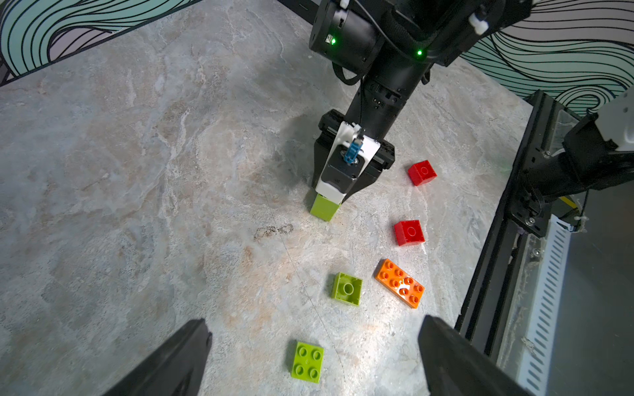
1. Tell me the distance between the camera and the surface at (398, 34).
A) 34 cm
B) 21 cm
B)
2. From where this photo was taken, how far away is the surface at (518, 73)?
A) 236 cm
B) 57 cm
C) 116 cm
B)
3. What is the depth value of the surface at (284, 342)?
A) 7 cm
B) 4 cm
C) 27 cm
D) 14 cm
C)
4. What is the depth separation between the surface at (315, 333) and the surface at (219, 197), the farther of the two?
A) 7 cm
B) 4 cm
B)
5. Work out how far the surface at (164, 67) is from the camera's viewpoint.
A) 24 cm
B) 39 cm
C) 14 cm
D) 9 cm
B)
